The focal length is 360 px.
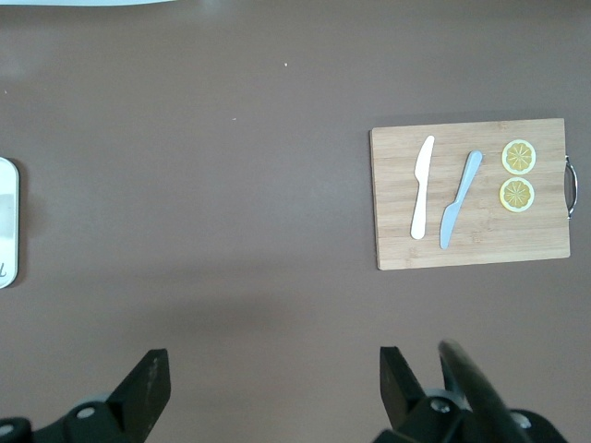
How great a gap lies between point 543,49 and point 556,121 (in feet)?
0.419

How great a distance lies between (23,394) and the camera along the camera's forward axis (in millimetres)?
596

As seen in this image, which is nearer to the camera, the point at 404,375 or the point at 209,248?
the point at 404,375

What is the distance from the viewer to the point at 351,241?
60.5cm

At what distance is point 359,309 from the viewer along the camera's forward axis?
23.84 inches

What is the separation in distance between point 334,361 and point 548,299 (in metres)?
0.385

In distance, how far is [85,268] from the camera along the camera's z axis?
0.598 meters

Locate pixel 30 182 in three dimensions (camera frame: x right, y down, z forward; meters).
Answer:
(-0.450, -0.069, 0.595)

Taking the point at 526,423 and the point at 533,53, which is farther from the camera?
the point at 533,53

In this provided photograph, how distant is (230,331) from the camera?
1.975 ft

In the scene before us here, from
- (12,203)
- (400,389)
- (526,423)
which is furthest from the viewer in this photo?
(12,203)

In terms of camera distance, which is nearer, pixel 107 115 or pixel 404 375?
pixel 404 375

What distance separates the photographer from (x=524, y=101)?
1.994 ft

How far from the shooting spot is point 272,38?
1.969 feet

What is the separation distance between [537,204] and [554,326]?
21.4cm

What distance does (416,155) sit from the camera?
23.36 inches

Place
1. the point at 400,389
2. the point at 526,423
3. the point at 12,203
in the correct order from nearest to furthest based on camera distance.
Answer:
1. the point at 526,423
2. the point at 400,389
3. the point at 12,203

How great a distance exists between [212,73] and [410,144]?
352 mm

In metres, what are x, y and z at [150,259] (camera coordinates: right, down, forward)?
(-0.247, 0.062, 0.599)

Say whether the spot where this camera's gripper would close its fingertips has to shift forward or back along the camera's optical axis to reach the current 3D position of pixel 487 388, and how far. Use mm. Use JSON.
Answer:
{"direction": "back", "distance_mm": 50}

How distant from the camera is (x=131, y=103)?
0.597 m

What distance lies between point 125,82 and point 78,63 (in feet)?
0.280

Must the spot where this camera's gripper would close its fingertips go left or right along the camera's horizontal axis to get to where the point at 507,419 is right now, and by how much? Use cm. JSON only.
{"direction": "right", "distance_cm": 6.7}

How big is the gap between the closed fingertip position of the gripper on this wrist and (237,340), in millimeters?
469

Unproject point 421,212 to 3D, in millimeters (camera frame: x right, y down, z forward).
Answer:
(205, -17, 593)

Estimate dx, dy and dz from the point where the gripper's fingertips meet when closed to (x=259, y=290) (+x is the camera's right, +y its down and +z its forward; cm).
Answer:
(-5.5, 5.4, 43.9)

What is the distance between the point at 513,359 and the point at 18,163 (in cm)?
90.6
